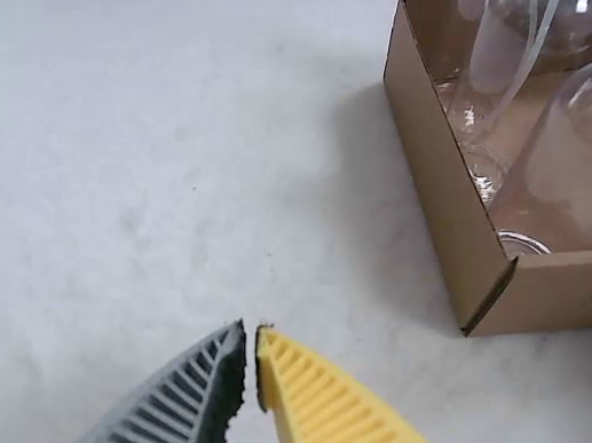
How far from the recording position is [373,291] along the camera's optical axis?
20.4 cm

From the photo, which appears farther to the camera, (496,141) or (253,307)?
(496,141)

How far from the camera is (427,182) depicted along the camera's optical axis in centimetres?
21.9

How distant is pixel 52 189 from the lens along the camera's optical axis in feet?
0.758

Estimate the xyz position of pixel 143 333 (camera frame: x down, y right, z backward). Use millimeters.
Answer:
(42, -57, -191)

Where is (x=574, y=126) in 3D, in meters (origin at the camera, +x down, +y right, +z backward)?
(-0.030, 0.088, -0.168)

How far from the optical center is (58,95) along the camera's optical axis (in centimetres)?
27.0

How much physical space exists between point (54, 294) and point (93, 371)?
3.7 cm

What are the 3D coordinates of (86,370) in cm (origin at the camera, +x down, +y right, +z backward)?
(5.3, -7.5, -18.2)

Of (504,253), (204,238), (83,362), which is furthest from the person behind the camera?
(204,238)

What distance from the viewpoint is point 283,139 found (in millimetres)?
255

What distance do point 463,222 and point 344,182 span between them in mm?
68

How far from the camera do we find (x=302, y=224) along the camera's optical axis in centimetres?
22.3

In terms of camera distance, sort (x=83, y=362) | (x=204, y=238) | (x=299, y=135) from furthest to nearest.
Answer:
(x=299, y=135) → (x=204, y=238) → (x=83, y=362)

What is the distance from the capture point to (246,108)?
26.8 centimetres

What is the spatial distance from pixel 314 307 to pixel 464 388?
60mm

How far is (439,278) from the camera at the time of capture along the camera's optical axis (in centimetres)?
20.8

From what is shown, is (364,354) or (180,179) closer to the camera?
(364,354)

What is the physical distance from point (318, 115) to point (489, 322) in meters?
0.135

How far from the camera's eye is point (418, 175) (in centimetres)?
23.0

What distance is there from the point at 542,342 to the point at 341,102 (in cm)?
14.9

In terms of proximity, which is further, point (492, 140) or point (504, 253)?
point (492, 140)
